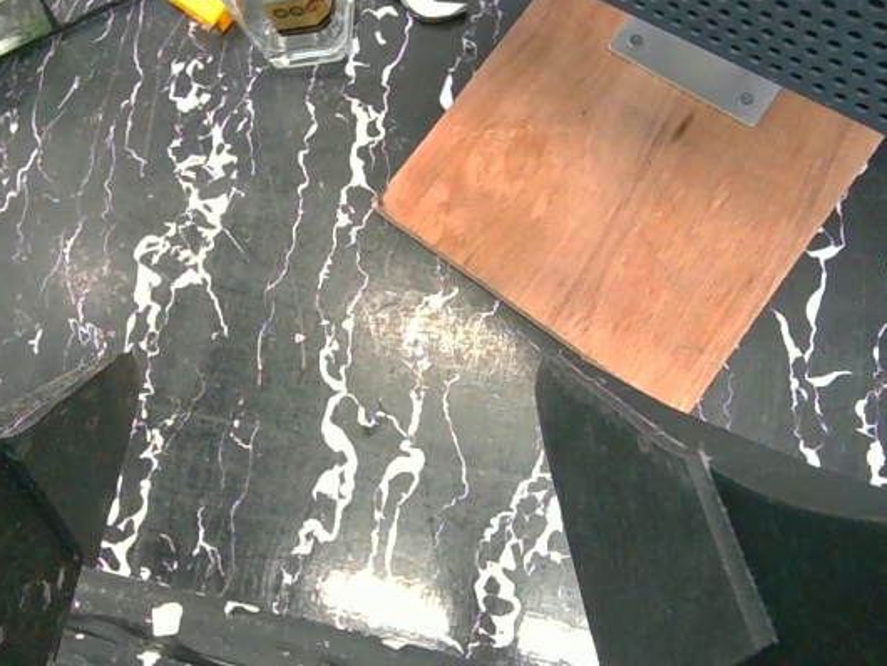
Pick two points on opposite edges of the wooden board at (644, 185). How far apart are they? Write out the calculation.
Real size ≈ 21.6 cm
Edges: (481, 71), (780, 280)
Apparent size = √((780 − 481)² + (280 − 71)²) = 365 px
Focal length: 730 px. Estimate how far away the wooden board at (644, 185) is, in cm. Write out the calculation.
Distance = focal length × real size / apparent size = 730 × 21.6 / 365 = 43.2 cm
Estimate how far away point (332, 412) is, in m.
0.447
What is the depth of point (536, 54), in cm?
46.6
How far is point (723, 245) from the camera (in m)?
0.418
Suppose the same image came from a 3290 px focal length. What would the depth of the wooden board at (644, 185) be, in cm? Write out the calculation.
Distance = focal length × real size / apparent size = 3290 × 21.6 / 365 = 194.7 cm
